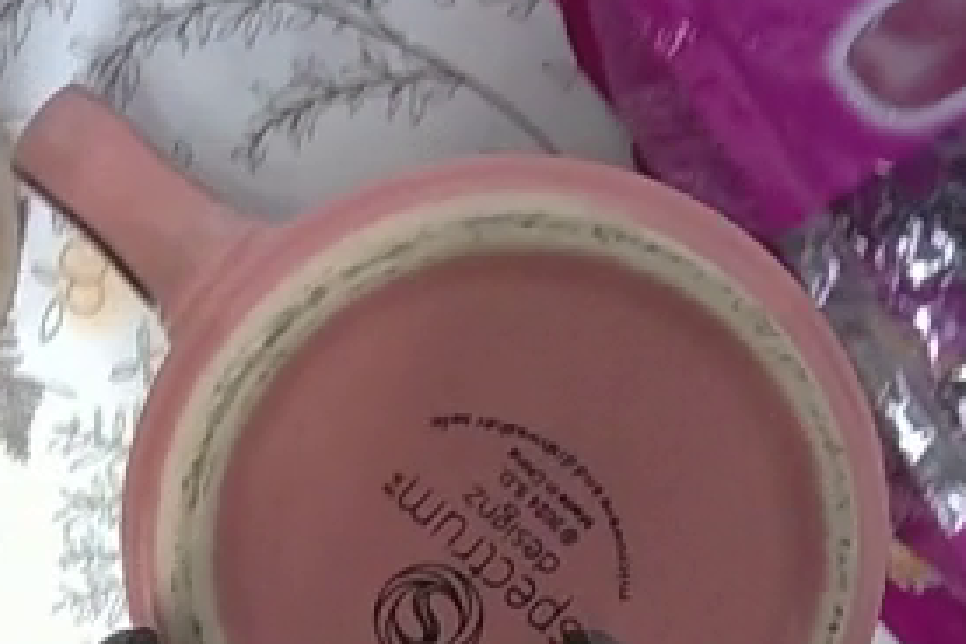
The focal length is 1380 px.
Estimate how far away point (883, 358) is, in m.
0.191
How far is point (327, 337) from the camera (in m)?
0.142
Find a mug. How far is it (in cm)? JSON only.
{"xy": [474, 411], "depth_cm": 14.5}
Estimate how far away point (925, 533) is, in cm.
20.5
